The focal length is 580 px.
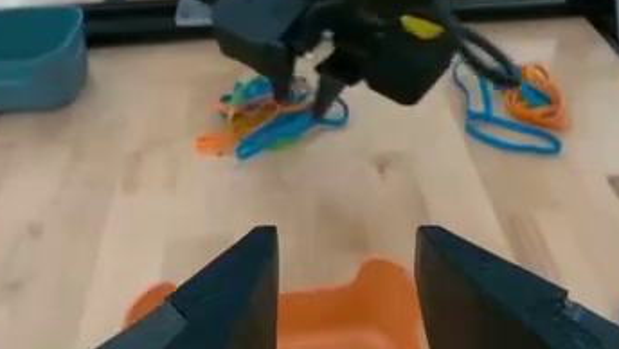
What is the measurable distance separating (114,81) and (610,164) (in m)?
0.446

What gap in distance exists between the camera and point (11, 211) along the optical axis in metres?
0.436

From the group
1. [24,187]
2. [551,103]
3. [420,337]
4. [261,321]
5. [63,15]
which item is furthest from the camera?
[63,15]

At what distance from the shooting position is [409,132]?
49.2 cm

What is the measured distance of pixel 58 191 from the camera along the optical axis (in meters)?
0.450

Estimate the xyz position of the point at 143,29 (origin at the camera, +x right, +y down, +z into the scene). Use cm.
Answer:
(-17.7, -15.3, 60.9)

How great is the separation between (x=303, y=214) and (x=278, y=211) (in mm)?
19

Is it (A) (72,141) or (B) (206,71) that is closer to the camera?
(A) (72,141)

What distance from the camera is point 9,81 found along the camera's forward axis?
50.1 centimetres

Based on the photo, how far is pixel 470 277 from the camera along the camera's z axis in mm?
84

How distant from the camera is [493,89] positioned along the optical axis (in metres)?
0.532

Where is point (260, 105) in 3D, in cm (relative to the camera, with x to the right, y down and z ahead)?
(-4.3, -6.0, 50.0)

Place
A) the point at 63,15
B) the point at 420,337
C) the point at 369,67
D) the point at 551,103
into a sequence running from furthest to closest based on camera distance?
the point at 63,15 → the point at 551,103 → the point at 369,67 → the point at 420,337

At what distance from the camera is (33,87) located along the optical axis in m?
0.506

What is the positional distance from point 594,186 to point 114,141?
0.386 metres

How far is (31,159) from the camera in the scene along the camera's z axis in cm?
48.1

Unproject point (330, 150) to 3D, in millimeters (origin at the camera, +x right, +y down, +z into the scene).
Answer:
(16, -20, 477)

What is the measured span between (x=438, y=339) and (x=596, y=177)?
1.309ft

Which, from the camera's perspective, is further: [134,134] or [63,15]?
[63,15]

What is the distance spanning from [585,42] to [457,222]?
0.298 metres

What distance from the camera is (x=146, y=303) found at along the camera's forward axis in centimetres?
30.2

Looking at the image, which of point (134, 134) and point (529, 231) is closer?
point (529, 231)

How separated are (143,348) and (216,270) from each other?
23mm
